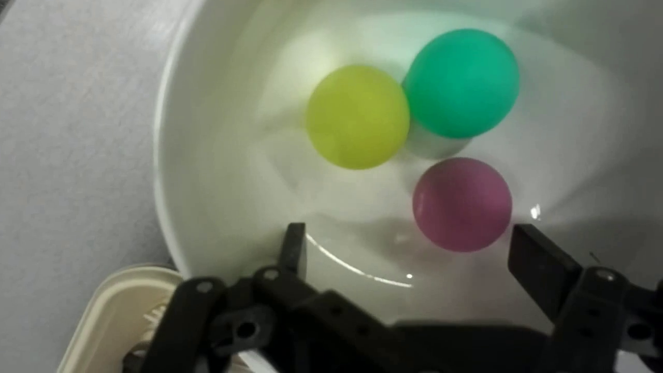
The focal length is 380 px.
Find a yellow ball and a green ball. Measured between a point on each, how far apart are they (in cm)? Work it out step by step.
Yellow ball: pixel (358, 110), depth ~ 14.2 cm
Green ball: pixel (479, 101), depth ~ 13.1 cm
Difference in the image plane ~ 4.1 cm
Depth difference = 14.2 - 13.1 = 1.1 cm
Straight-line distance = sqrt(difference in the image plane**2 + depth difference**2) = sqrt(4.1**2 + 1.1**2) = 4.2 cm
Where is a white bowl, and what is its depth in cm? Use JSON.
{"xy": [245, 180], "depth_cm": 14.7}
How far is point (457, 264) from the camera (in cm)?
17.8
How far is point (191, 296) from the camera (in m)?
0.10
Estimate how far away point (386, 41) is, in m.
0.15
